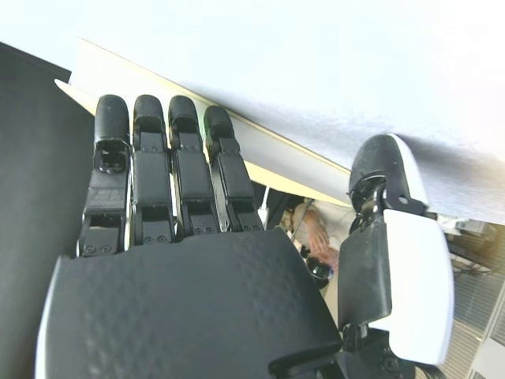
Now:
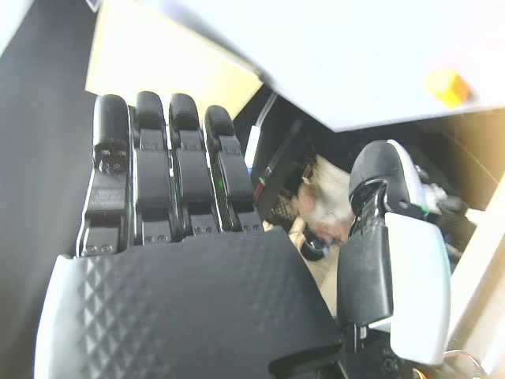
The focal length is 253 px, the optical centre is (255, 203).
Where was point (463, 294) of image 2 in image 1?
out of view
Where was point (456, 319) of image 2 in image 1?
out of view
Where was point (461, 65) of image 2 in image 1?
out of view
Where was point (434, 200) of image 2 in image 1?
[457, 222]
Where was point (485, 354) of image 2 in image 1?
out of view
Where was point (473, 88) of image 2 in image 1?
out of view
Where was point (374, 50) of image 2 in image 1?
out of view
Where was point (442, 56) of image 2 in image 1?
out of view
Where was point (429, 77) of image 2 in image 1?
out of view
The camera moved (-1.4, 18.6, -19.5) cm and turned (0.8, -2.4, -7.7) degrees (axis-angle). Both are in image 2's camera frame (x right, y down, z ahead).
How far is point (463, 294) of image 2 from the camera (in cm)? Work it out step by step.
Match in image 1: out of view, so can't triangulate
Estimated depth ≈ 42.7 cm
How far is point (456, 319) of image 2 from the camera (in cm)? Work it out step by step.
Match in image 1: out of view, so can't triangulate
Estimated depth ≈ 41.8 cm
